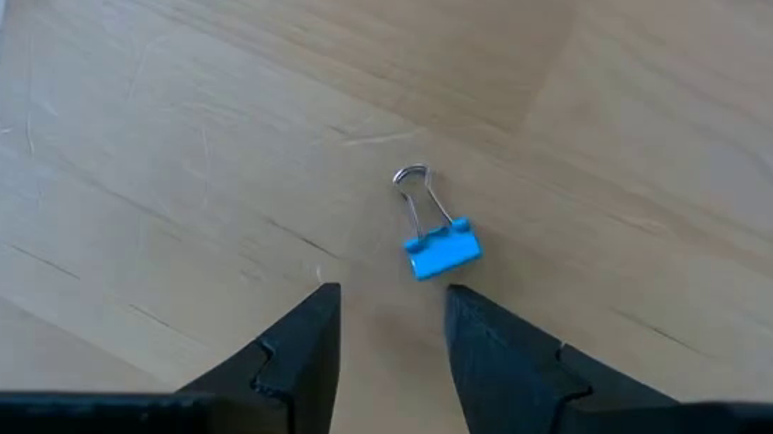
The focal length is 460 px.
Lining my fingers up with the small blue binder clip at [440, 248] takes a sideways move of 0.01 meters to the right.
